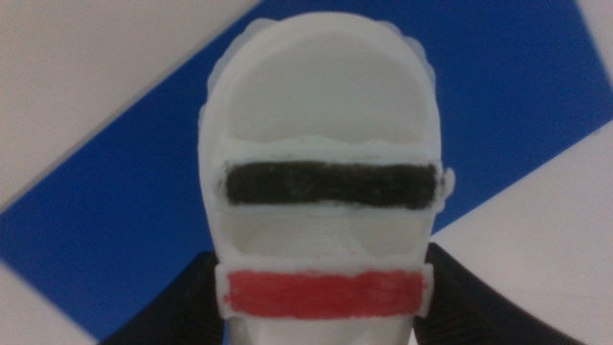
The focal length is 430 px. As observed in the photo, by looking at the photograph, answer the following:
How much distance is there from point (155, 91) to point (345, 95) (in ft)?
0.252

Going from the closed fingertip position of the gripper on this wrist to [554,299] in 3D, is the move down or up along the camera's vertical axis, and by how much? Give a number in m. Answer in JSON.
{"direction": "down", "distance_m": 0.024}

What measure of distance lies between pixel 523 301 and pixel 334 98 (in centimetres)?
14.3

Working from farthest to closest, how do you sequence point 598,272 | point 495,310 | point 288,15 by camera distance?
point 598,272
point 288,15
point 495,310

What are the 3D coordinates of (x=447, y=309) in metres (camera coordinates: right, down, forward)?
(0.030, 0.029, 0.095)

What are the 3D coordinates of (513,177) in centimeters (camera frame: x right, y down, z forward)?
(7.5, 0.1, 16.1)

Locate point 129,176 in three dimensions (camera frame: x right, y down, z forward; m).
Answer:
(-0.061, 0.001, 0.147)

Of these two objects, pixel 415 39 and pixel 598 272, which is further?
pixel 598 272

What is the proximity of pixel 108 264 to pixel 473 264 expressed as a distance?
5.51 inches

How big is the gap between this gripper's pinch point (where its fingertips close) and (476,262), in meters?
0.085

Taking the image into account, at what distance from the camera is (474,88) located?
149mm

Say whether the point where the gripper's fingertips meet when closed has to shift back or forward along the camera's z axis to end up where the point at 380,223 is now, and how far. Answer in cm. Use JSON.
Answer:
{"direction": "back", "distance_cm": 3.1}

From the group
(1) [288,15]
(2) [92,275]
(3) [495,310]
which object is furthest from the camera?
(2) [92,275]

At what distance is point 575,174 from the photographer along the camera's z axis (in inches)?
6.38

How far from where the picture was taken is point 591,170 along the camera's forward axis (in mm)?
162

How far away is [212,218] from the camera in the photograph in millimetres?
89

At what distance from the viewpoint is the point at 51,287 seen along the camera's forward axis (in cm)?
15.8

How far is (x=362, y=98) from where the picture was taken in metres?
0.090

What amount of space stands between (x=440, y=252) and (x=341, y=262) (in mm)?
36

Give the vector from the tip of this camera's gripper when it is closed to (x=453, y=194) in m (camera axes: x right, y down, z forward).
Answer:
(0.050, -0.021, 0.044)

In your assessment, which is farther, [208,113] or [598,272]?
[598,272]

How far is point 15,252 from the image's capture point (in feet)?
0.505

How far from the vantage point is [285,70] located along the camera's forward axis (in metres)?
0.088

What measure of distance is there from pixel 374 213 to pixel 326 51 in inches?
1.35

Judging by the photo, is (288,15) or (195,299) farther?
(288,15)

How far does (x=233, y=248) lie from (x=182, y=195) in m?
0.070

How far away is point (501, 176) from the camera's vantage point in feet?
0.526
